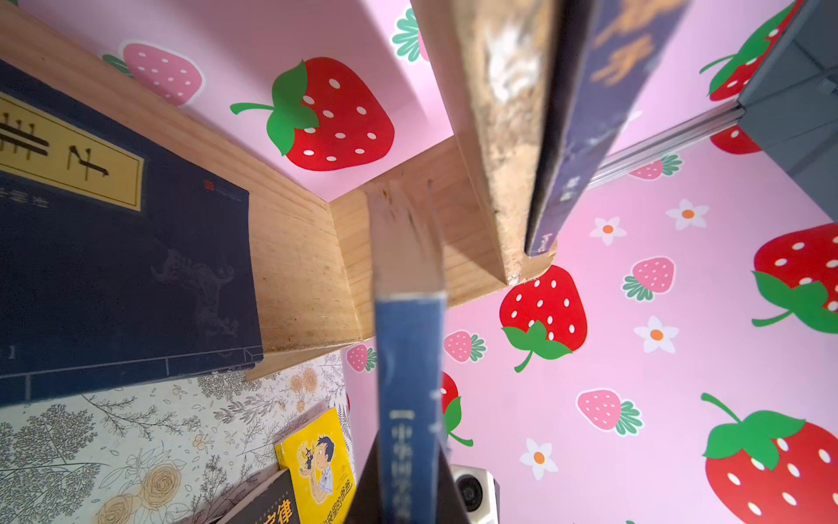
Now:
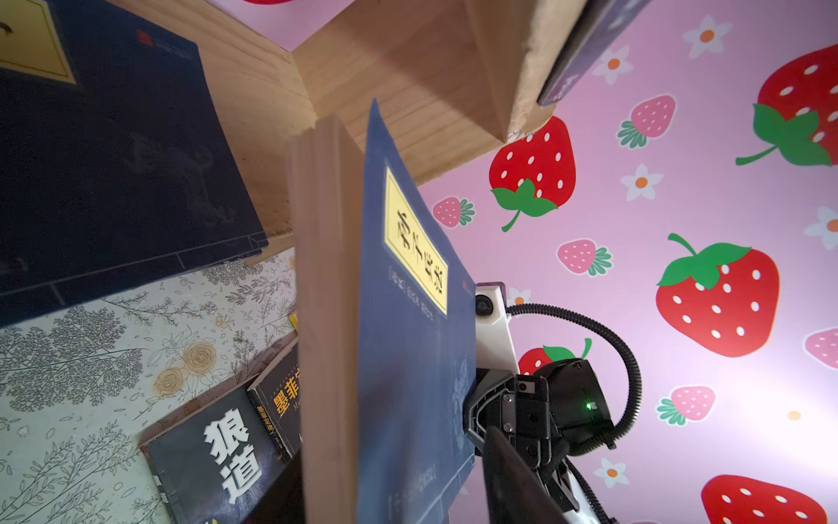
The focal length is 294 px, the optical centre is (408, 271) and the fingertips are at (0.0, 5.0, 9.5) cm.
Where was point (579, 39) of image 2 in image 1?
[539, 206]
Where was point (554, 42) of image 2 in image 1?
[518, 207]
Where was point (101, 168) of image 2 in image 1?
[127, 272]
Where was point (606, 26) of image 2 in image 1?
[558, 198]
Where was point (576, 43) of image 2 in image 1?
[538, 209]
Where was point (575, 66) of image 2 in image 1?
[544, 226]
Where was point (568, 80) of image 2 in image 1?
[545, 236]
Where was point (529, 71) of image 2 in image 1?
[504, 228]
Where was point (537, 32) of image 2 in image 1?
[497, 199]
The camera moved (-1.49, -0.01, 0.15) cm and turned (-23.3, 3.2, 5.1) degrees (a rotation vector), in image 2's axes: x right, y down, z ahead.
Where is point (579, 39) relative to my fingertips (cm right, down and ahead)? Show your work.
Same point in image 1: (539, 206)
Lens distortion: small
Corrected for the turn = (539, 206) rotated by (23.3, -3.2, -5.1) degrees = (531, 49)
Parallax in x = 531 - 579 = -48 px
Pixels from centre = 531 - 408 = 123 px
Depth = (focal length * move right - pixels from centre * move ahead) / parallax = (294 * (-1.49) - 123 * 0.15) / (-48) = (-438.06 - 18.45) / (-48) = -456.51 / (-48) = 9.5 cm
Right of the camera ~ 5.6 cm
Down from the camera ~ -7.0 cm
Offset = (right, down, depth) - fingertips = (5.6, -7.0, 9.5) - (0.0, 5.0, 9.5) = (5.6, -12.0, 0.0) cm
Between the fingers? no
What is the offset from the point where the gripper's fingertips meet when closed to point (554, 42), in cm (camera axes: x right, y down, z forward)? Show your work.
Same point in image 1: (518, 207)
Lens distortion: small
Corrected for the turn = (518, 207) rotated by (23.3, -3.2, -5.1) degrees = (507, 52)
Parallax in x = 507 - 554 = -47 px
Pixels from centre = 507 - 408 = 99 px
Depth = (focal length * move right - pixels from centre * move ahead) / parallax = (294 * (-1.49) - 99 * 0.15) / (-47) = (-438.06 - 14.85) / (-47) = -452.91 / (-47) = 9.6 cm
Right of the camera ~ 4.8 cm
Down from the camera ~ -7.1 cm
Offset = (right, down, depth) - fingertips = (4.8, -7.1, 9.6) - (0.0, 5.0, 9.5) = (4.8, -12.1, 0.1) cm
Between the fingers? no
